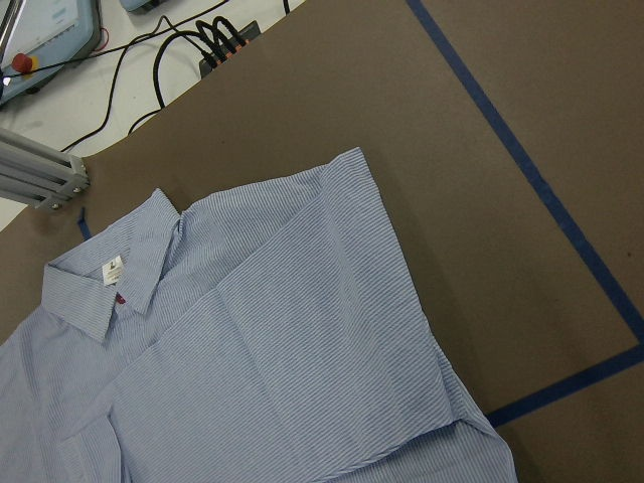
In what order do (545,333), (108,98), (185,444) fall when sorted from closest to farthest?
(545,333) → (185,444) → (108,98)

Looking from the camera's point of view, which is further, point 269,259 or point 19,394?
point 19,394

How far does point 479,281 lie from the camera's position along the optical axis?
0.343 m

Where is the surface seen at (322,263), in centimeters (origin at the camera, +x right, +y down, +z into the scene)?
(-0.1, 1.9, 38.5)

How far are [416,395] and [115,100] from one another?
23.58 inches

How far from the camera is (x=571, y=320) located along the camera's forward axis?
1.038 ft

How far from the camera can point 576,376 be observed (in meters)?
0.309

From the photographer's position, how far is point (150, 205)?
0.461 meters

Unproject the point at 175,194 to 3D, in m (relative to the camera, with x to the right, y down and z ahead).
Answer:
(-0.148, -0.045, 0.466)

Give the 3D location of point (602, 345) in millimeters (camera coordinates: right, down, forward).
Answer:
(184, 70, 307)

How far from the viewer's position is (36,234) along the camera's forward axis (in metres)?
0.528

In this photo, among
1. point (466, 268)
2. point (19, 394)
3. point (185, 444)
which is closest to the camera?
point (466, 268)

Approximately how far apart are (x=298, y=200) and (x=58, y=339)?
300 millimetres

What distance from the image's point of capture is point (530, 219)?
1.110 feet

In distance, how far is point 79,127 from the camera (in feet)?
2.278

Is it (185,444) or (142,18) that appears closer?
(185,444)

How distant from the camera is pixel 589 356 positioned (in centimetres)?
30.8

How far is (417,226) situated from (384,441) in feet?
0.527

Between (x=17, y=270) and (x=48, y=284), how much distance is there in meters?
0.062

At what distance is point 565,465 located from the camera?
0.988 ft

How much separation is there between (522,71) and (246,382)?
335mm

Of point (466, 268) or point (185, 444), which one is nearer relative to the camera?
point (466, 268)

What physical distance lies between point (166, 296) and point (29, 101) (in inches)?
20.84
